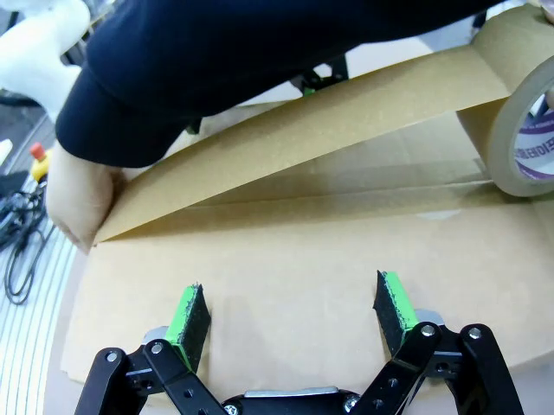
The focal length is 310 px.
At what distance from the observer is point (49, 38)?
14.58 inches

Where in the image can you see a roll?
(519, 121)

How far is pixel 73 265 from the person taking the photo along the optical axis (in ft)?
1.069

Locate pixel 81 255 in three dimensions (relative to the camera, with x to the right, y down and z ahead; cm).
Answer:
(-23.9, 5.1, 33.3)

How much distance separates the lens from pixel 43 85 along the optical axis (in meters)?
0.405

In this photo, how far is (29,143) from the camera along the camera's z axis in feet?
7.504

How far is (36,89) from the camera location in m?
0.402

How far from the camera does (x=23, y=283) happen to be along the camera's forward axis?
0.467 m

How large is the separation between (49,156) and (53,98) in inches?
10.33

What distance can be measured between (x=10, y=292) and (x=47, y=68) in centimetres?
43.8

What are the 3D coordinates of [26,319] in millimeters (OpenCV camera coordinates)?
(-473, 199, 434)

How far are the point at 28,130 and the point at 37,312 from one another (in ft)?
9.627

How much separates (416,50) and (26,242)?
3.067 feet

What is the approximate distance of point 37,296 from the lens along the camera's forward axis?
0.462 metres

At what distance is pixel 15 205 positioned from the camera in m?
0.561
